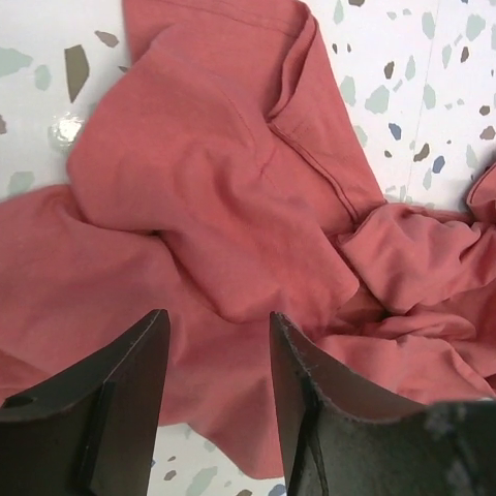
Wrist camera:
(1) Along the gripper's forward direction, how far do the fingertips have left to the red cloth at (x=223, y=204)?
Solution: Roughly 9.7 centimeters ahead of the tips.
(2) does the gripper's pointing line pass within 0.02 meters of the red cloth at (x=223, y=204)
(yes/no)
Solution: no
